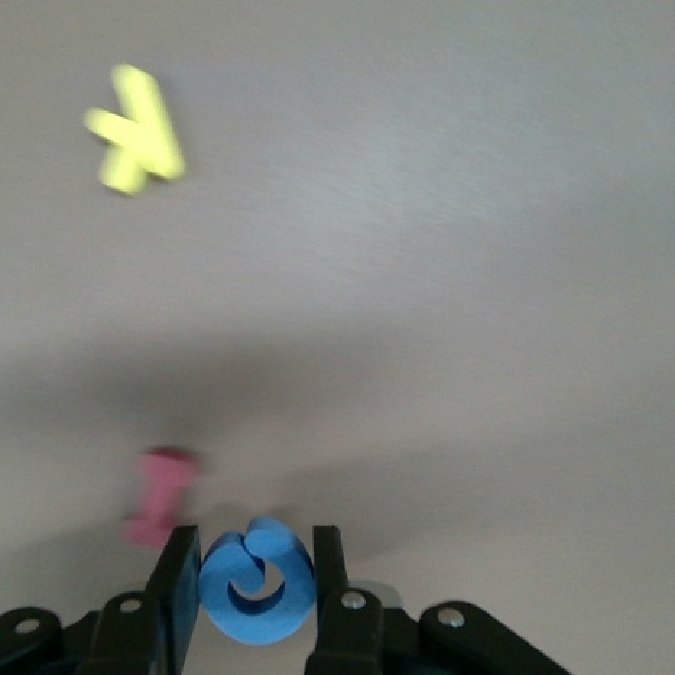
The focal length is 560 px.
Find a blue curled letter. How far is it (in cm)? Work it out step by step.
Position in the image: (255, 622)
Opposite edges: (232, 532), (284, 636)
Apparent size = sqrt((284 - 232)^2 + (636 - 532)^2) = 116 px
Actual size: about 3.0 cm
Distance from the camera = focal length * actual size / apparent size = 560 * 3.0 / 116 = 14.5 cm
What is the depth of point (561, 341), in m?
0.18
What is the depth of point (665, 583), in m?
0.19
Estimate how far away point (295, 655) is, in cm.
18.6
